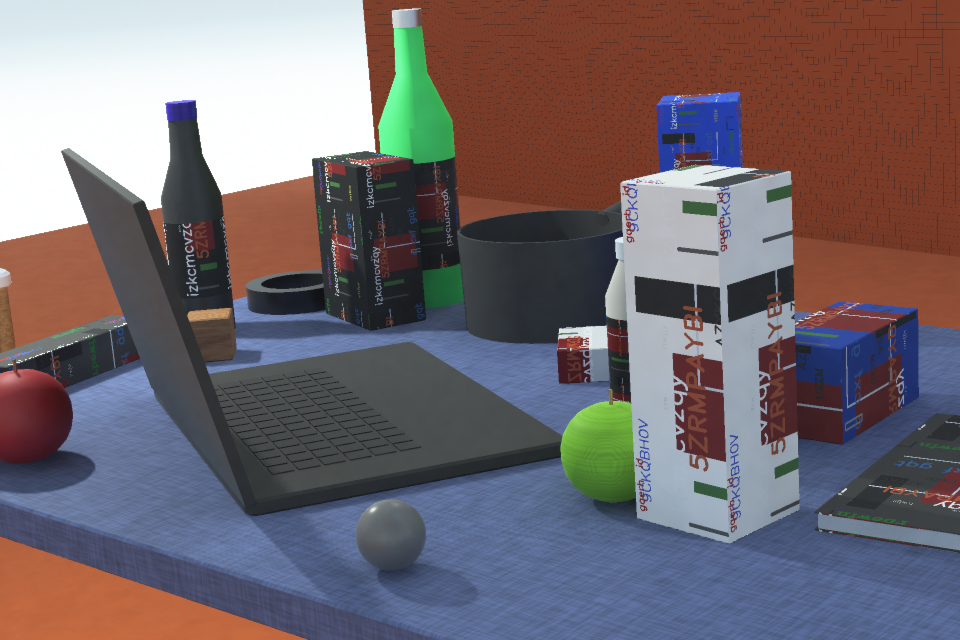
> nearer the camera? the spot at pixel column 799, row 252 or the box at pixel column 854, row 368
The box at pixel column 854, row 368.
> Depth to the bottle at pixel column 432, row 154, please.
1.64 m.
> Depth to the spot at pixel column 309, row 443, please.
1.20 m.
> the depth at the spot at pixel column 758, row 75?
5.11 m.
